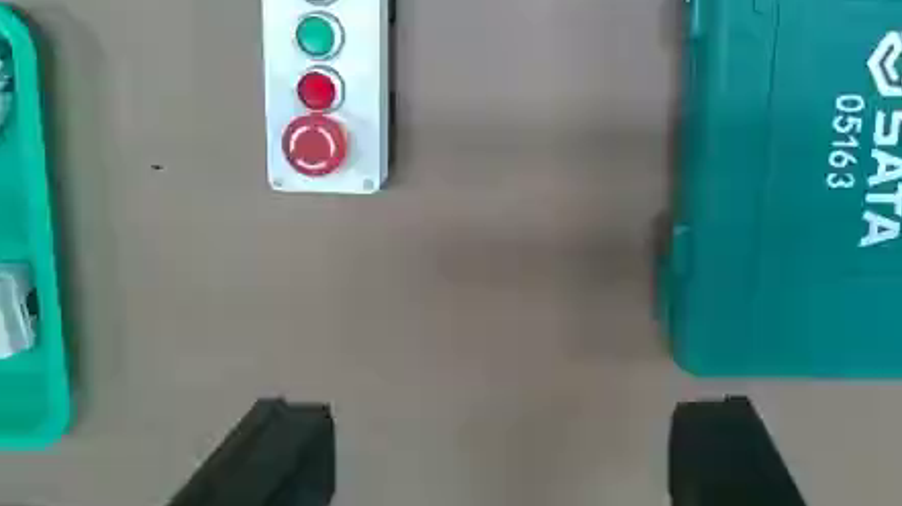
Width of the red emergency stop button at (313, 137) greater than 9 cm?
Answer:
no
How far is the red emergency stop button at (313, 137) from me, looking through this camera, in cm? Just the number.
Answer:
49
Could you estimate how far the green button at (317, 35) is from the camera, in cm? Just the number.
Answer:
48
